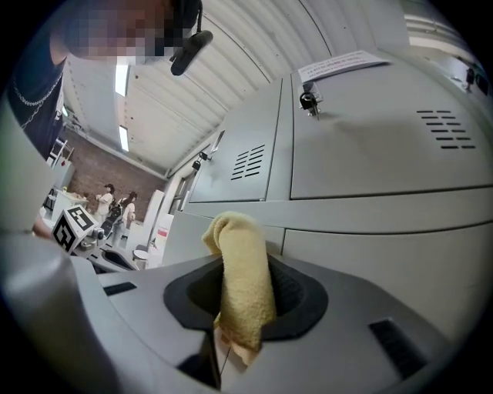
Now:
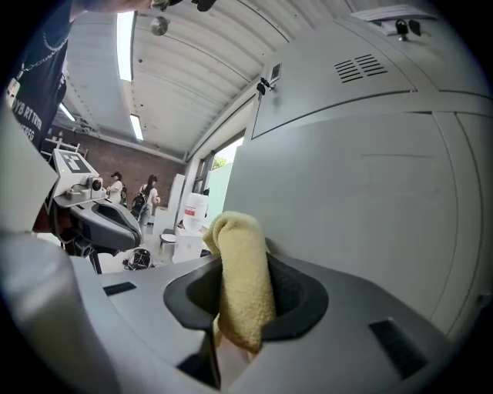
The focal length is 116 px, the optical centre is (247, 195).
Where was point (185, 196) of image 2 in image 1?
[161, 213]
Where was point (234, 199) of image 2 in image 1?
[170, 246]
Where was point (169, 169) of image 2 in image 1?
[150, 183]
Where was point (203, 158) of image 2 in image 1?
[184, 177]
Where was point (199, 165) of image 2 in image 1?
[179, 184]
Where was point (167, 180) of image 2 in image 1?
[146, 194]
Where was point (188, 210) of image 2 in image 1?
[161, 230]
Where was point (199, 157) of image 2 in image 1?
[181, 175]
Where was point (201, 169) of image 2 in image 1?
[181, 188]
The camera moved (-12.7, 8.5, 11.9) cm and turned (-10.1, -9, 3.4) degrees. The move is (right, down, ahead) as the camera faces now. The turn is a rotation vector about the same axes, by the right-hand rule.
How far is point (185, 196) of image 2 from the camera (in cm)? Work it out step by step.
In image 1: (161, 213)
Lens distortion: too large to triangulate
Depth by eye ~ 344.7 cm
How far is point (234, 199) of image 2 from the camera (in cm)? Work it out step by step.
In image 1: (170, 246)
Lens distortion: too large to triangulate
Depth by eye ~ 17.6 cm
